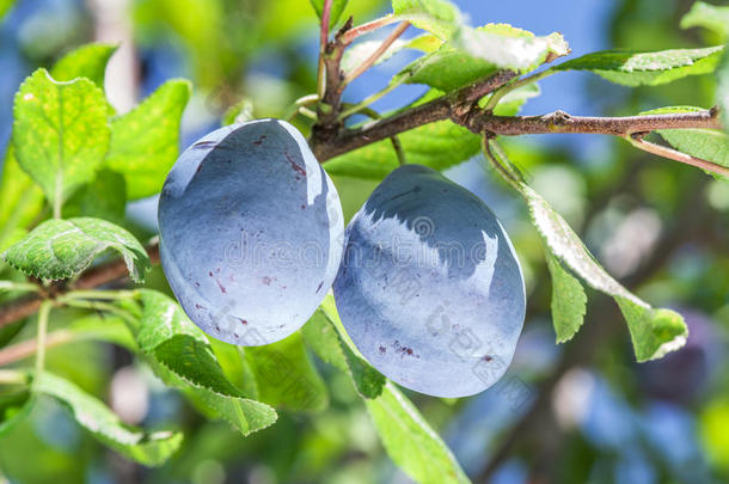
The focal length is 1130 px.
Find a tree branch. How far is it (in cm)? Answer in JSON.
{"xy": [497, 126], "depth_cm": 22.2}
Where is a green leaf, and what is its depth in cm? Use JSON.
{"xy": [602, 281], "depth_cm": 19.9}
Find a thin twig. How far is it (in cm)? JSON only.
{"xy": [590, 122], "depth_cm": 21.2}
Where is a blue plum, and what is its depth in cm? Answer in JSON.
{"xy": [432, 285], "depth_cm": 21.1}
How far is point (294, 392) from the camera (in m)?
0.269
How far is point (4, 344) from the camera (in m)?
0.292
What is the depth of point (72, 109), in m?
0.251
